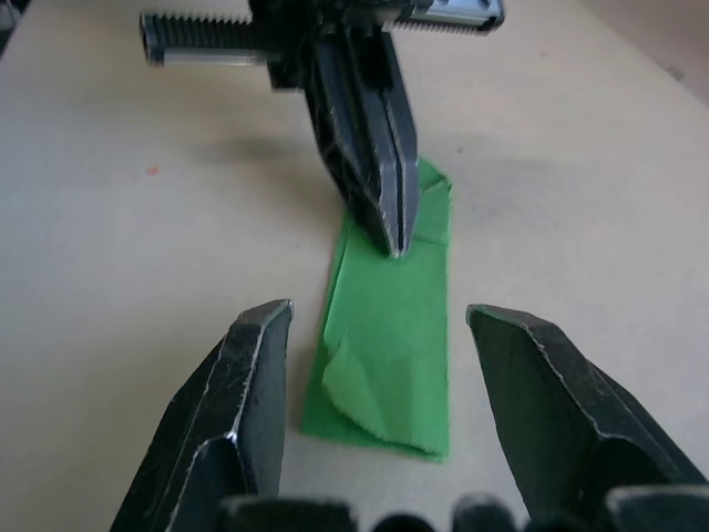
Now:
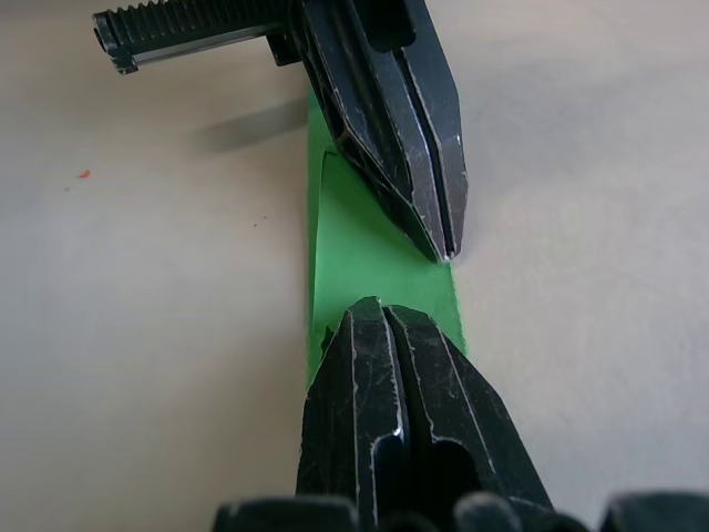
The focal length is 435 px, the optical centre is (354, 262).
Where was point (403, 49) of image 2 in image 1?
moved
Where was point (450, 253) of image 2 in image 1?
moved
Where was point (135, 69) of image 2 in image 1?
moved
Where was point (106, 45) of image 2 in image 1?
moved
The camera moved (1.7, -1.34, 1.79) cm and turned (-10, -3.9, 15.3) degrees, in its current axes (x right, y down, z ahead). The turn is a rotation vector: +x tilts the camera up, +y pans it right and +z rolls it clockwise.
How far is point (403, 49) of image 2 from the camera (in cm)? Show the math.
Same point in image 1: it moved, so can't triangulate
Depth by eye ≈ 10.9 cm
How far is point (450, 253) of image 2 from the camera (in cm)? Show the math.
Same point in image 1: it moved, so can't triangulate
Depth by eye ≈ 11.3 cm
